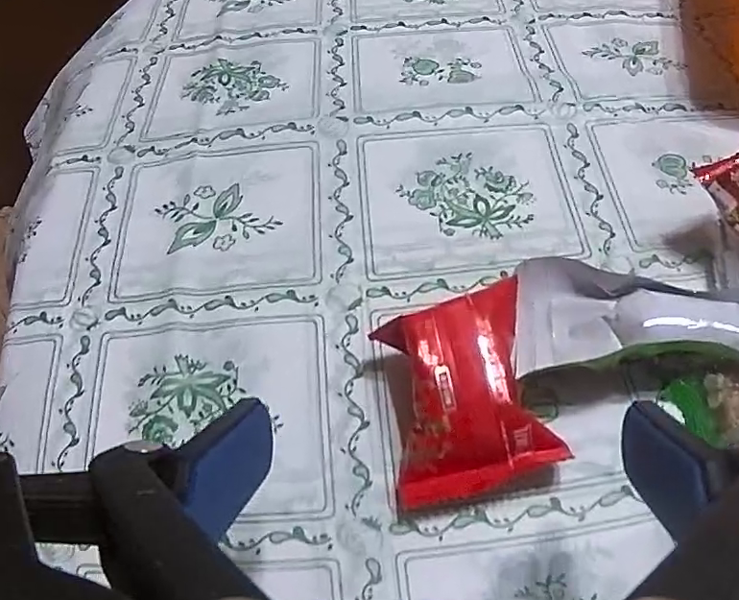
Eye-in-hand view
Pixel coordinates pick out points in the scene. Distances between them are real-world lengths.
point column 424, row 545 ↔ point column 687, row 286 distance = 13.8 cm
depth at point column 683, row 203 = 27.6 cm
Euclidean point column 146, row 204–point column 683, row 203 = 22.8 cm
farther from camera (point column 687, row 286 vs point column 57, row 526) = point column 687, row 286
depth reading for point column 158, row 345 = 25.6 cm
